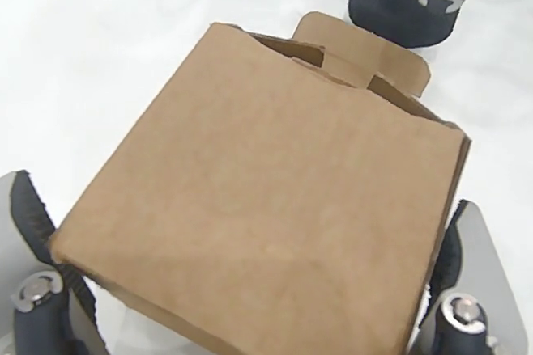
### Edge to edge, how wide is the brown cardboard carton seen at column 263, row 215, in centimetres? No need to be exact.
~8 centimeters

